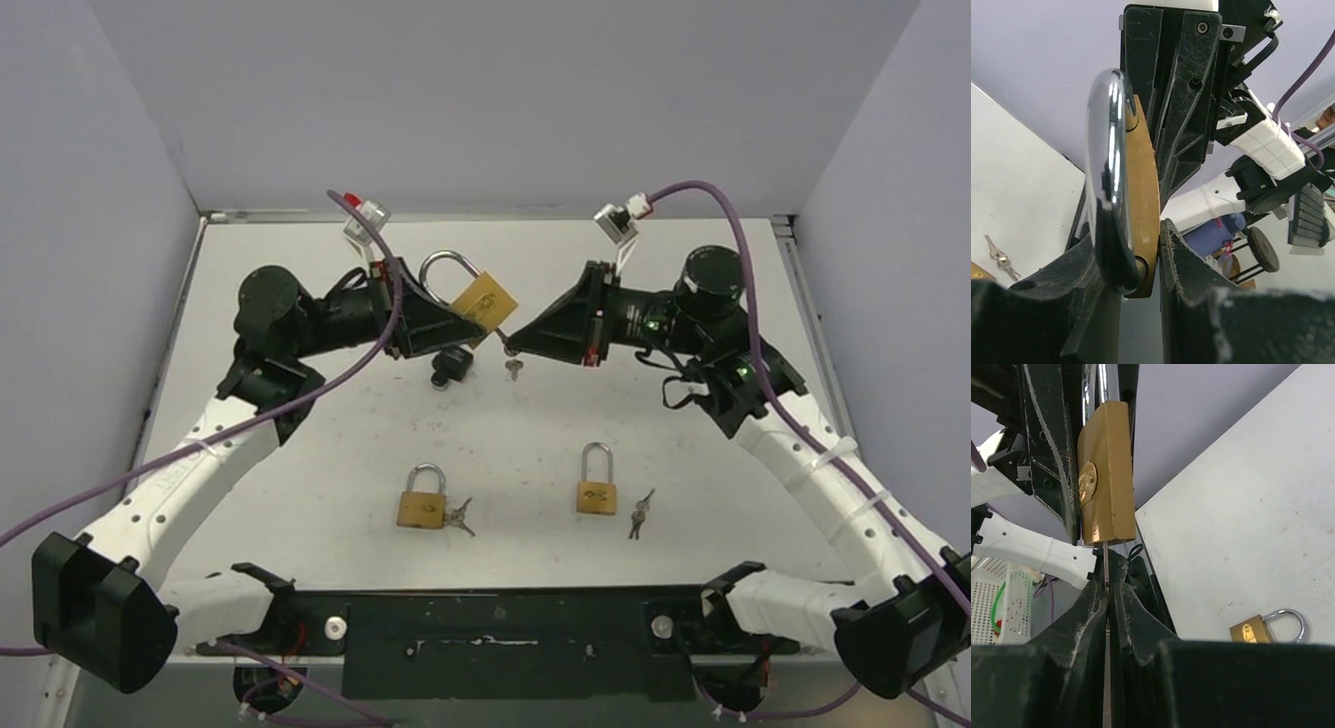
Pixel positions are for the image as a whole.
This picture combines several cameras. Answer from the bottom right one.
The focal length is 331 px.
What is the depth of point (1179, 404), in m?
0.711
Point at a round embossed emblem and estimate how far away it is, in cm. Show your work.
Pixel: (1088, 482)
Edge pixels: (1087, 462), (1087, 502)
Apparent span = 502 - 462 = 40 px
Real span ≈ 1.7 cm
Distance from the camera = focal length * real span / apparent span = 331 * 1.7 / 40 = 14.1 cm
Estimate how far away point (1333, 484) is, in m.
0.494
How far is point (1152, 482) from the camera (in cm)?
83.2
